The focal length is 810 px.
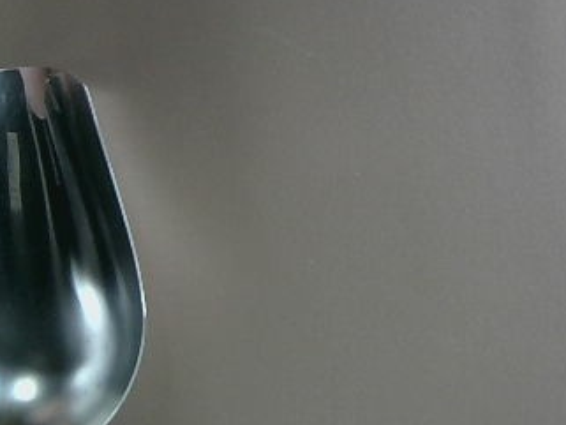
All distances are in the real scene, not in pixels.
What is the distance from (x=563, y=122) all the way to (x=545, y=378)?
0.11m

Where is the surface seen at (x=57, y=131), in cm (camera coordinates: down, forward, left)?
(-3.1, 31.4, 8.5)

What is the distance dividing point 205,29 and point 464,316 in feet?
0.52

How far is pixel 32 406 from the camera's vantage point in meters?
0.31

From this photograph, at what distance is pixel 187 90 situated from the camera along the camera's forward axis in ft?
1.08

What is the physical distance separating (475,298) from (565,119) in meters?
0.08

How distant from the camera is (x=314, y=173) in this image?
33.2 centimetres

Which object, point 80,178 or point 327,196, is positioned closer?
point 80,178

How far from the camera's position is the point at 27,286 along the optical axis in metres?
0.31

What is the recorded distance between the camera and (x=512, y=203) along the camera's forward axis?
1.088 feet

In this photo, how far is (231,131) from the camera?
1.087 ft

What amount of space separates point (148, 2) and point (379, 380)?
0.588 feet

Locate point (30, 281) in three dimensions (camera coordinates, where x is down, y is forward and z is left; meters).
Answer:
(0.025, 0.314, 0.093)

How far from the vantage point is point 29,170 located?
12.47 inches

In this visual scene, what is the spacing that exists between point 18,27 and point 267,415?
184mm

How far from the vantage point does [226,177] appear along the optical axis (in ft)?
1.09

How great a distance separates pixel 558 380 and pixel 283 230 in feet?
0.43

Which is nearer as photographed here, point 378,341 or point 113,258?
point 113,258

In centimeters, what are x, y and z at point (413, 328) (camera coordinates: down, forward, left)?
(4.8, 33.5, -5.4)

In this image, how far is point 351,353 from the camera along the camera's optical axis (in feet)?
1.10

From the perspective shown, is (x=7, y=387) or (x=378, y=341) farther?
(x=378, y=341)
